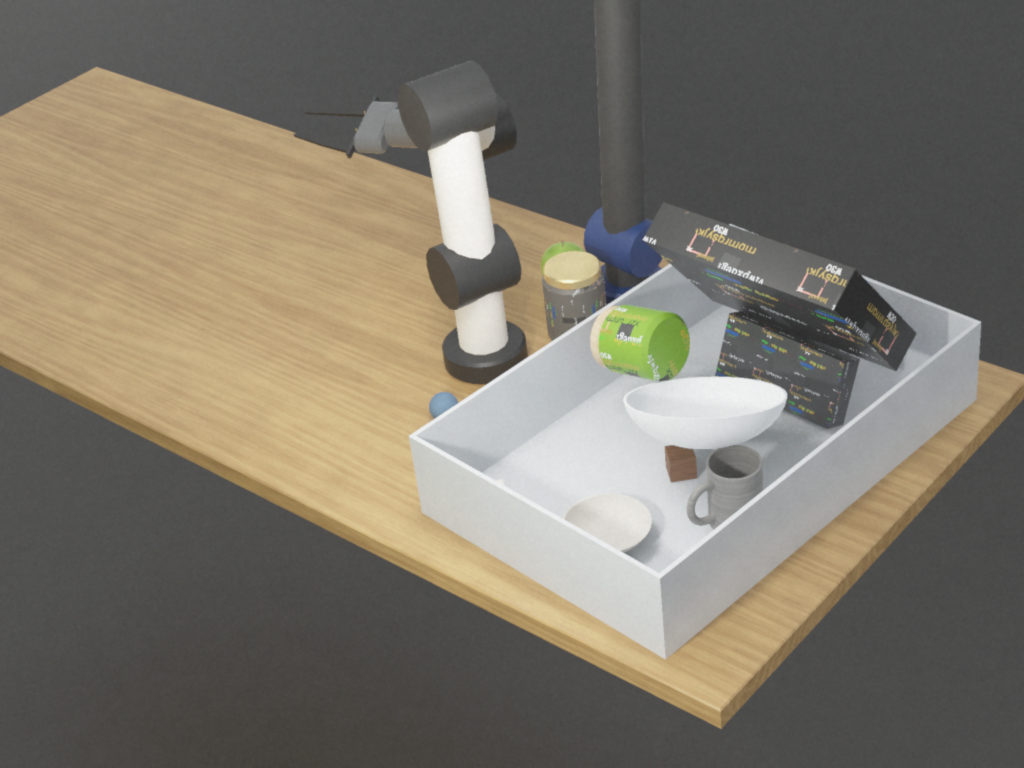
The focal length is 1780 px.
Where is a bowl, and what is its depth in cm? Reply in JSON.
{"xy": [611, 519], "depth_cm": 214.3}
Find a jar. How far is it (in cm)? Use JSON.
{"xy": [640, 342], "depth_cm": 217.6}
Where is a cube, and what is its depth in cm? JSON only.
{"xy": [680, 463], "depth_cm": 217.8}
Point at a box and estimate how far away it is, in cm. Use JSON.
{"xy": [790, 367], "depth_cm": 225.3}
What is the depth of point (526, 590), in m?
2.068
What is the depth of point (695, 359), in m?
2.399
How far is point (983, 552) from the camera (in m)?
3.128
